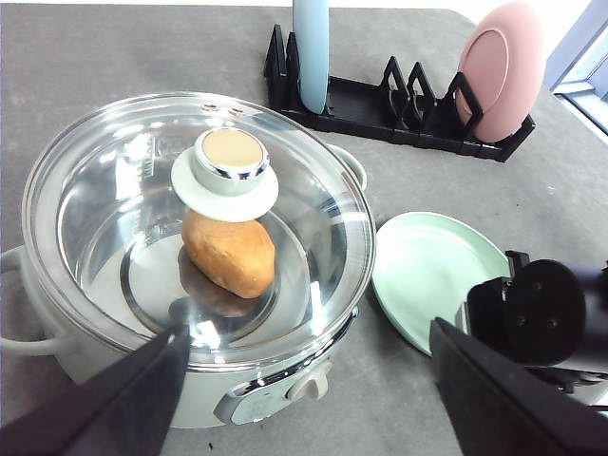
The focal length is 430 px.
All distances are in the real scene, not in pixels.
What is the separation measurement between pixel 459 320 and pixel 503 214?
36.6 centimetres

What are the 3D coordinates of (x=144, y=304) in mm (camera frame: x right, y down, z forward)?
(-141, 64, 356)

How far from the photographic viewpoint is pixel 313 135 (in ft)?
1.271

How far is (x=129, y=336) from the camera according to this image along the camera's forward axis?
0.247m

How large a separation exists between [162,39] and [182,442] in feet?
1.863

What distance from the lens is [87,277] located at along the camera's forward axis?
0.340m

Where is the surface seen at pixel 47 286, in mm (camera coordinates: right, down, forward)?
(-154, 34, 249)

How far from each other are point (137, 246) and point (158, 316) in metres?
0.069

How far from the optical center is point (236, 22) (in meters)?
0.753

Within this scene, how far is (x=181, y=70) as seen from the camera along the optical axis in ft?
2.050

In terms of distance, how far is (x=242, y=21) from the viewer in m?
0.761

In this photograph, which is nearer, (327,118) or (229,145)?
(229,145)

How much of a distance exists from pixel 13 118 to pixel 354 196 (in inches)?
15.73

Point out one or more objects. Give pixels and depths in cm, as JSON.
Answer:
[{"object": "potato", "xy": [229, 252], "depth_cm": 33.9}]

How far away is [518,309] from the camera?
0.274 meters

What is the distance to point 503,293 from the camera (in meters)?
0.299

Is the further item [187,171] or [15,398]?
[15,398]

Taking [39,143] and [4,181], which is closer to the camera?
[4,181]
